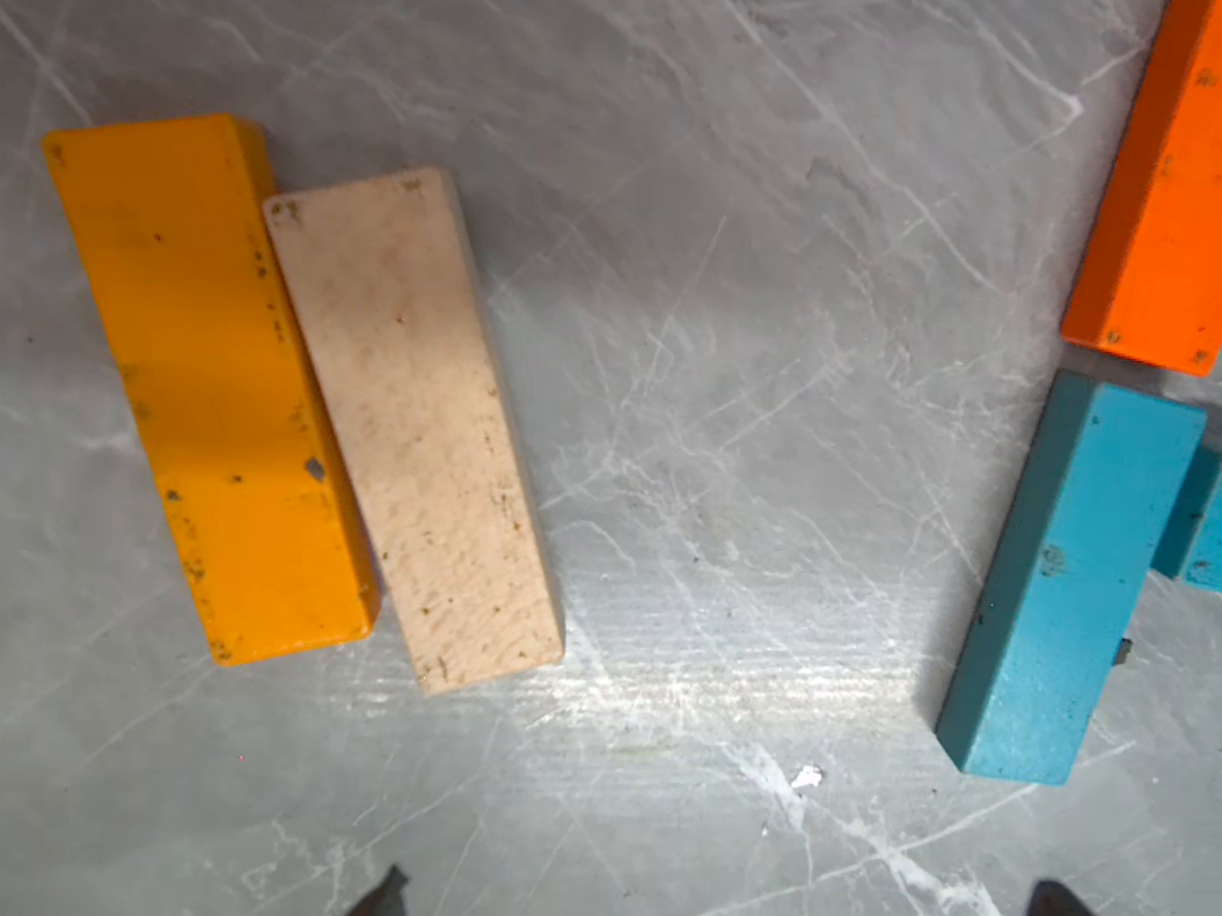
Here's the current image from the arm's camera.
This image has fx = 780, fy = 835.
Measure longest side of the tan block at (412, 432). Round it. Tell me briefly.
Somewhere around 9 cm.
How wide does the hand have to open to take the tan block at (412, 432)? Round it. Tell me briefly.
The tan block at (412, 432): about 3 cm.
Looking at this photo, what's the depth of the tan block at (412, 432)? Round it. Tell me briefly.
Roughly 14 cm.
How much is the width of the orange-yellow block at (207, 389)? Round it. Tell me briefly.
The orange-yellow block at (207, 389): about 3 cm.
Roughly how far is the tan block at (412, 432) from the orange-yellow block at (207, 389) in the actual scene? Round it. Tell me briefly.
Straight line: 3 cm.
